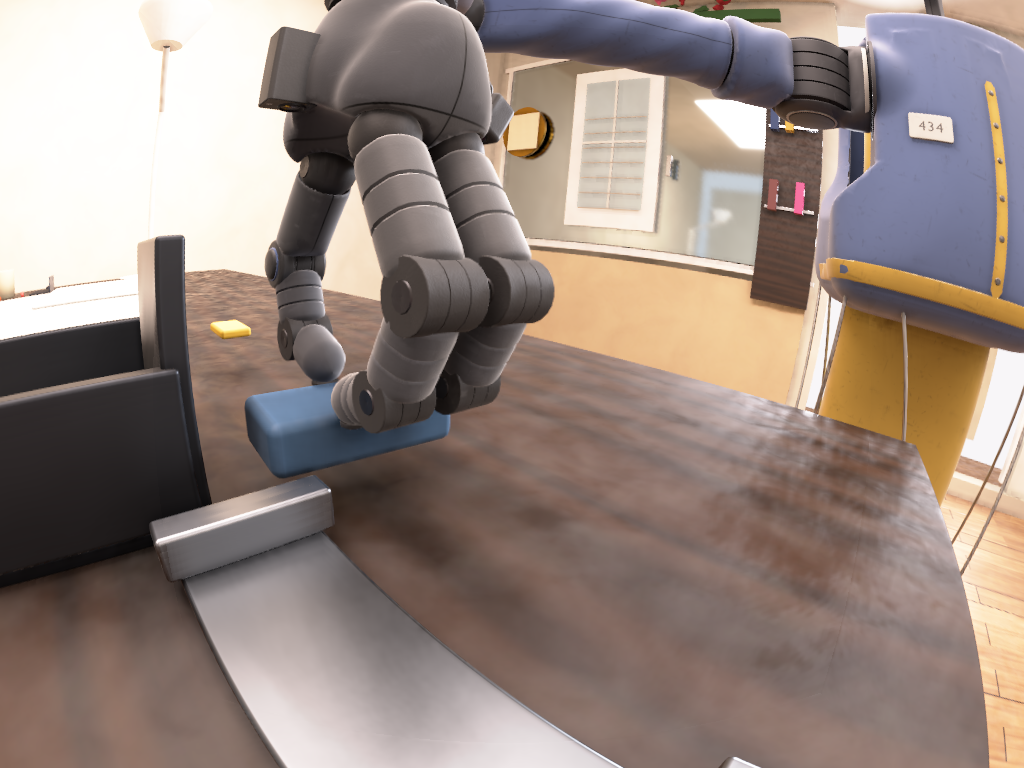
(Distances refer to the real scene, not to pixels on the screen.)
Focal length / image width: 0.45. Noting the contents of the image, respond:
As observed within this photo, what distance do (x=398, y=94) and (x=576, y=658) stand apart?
18.6 centimetres

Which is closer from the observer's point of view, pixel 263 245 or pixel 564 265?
pixel 263 245

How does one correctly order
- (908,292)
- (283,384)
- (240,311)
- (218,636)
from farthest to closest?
(240,311) > (908,292) > (283,384) > (218,636)

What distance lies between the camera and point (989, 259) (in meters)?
0.32

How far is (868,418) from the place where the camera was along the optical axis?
646 mm

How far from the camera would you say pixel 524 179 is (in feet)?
10.96

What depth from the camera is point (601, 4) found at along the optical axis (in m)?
0.44

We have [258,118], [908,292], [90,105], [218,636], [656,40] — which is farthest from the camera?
[258,118]

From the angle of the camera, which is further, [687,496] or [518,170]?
[518,170]

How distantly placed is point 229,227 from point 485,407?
2.64 meters

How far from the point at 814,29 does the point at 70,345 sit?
3416 millimetres

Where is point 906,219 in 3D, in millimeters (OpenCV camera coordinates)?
(495, -206, 396)

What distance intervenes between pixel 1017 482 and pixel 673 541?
123.87 inches

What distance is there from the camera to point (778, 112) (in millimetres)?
537

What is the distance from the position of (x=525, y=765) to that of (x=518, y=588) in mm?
78

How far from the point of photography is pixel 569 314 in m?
3.31

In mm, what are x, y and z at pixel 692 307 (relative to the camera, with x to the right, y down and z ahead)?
(1132, -480, 2687)

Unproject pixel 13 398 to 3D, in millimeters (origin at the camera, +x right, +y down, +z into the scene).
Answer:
(-166, 5, 86)

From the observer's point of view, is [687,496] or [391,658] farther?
[687,496]

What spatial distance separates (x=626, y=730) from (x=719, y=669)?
1.62 inches

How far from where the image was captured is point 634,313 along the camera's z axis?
2964 mm

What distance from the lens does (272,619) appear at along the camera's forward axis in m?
0.11

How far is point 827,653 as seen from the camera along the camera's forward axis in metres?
0.12
